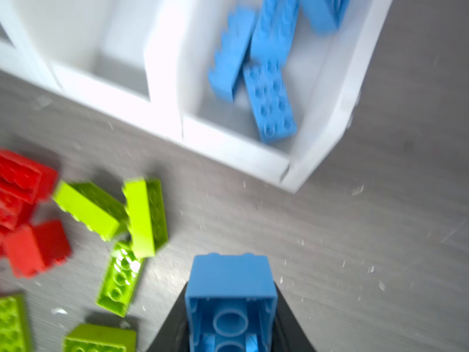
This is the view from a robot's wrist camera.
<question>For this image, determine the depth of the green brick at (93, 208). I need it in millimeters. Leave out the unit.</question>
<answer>179</answer>
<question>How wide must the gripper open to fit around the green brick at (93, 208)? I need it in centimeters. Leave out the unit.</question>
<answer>3.5</answer>
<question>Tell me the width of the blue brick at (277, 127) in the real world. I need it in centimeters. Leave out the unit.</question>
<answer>3.1</answer>
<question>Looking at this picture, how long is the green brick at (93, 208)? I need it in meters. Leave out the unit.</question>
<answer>0.072</answer>
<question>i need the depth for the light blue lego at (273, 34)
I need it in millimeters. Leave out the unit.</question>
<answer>158</answer>
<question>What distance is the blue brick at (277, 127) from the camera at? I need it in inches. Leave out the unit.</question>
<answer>6.8</answer>
